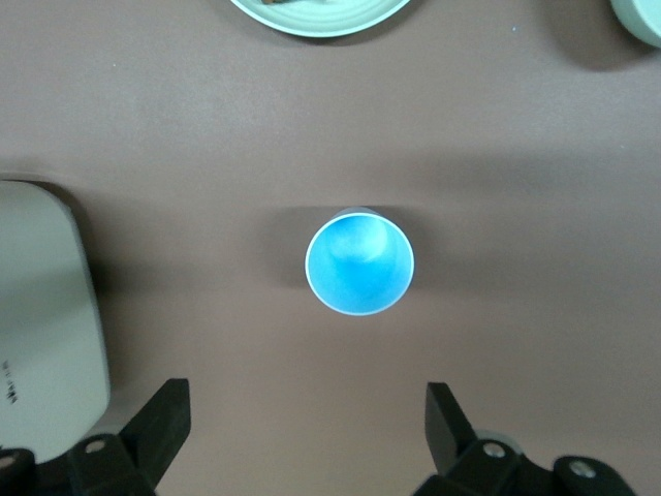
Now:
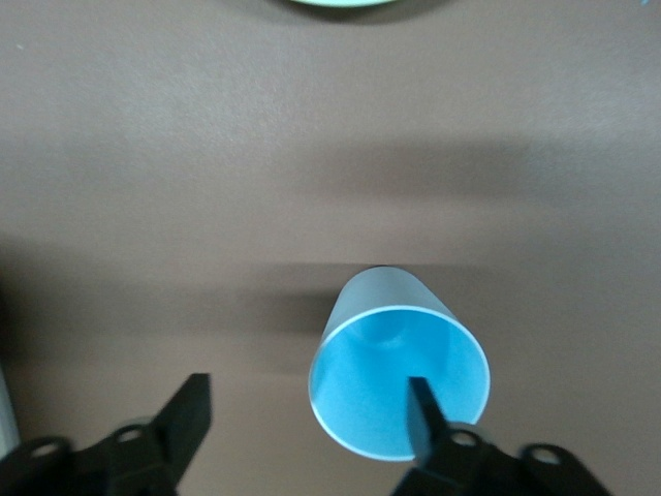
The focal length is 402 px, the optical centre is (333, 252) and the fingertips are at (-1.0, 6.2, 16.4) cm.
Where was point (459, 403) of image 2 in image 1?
[397, 285]
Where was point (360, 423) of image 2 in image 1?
[342, 300]
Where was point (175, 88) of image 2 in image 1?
[214, 89]
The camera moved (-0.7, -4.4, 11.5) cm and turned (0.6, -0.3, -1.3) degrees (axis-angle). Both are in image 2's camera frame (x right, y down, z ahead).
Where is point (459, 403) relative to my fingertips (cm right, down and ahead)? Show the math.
In image 1: (397, 285)
Lens distortion: small
Without the rotation = (397, 285) rotated by (-0.6, 0.3, 1.3) degrees = (398, 291)
Shift in y = 291 − 403 = -112 px
Pixels from centre = 291 − 252 = 39 px
Depth = (focal length × move down − pixels from centre × move ahead) / shift = (402 × (-4.4) − 39 × 11.5) / (-112) = (-1768.8 − 448.5) / (-112) = -2217.3 / (-112) = 19.8 cm
Right of the camera = (x − centre x) × depth / focal length = (459 − 333) × 19.8 / 402 = 6.2 cm
Down from the camera = (y − centre y) × depth / focal length = (403 − 252) × 19.8 / 402 = 7.4 cm
Offset = (right, down, depth) − fingertips = (6.2, 7.4, 19.8) − (-1.0, 6.2, 16.4) = (7.2, 1.2, 3.4) cm
Between the fingers? no
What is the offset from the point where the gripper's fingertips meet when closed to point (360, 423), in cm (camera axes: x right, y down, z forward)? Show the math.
In image 1: (342, 300)
Lens distortion: small
Without the rotation = (342, 300) rotated by (-0.6, 0.3, 1.3) degrees = (343, 304)
Shift in y = 304 − 423 = -119 px
Pixels from centre = 304 − 252 = 52 px
Depth = (focal length × move down − pixels from centre × move ahead) / shift = (402 × (-4.4) − 52 × 11.5) / (-119) = (-1768.8 − 598) / (-119) = -2366.8 / (-119) = 19.9 cm
Right of the camera = (x − centre x) × depth / focal length = (360 − 333) × 19.9 / 402 = 1.3 cm
Down from the camera = (y − centre y) × depth / focal length = (423 − 252) × 19.9 / 402 = 8.5 cm
Offset = (right, down, depth) − fingertips = (1.3, 8.5, 19.9) − (-1.0, 6.2, 16.4) = (2.3, 2.3, 3.5) cm
Between the fingers? no
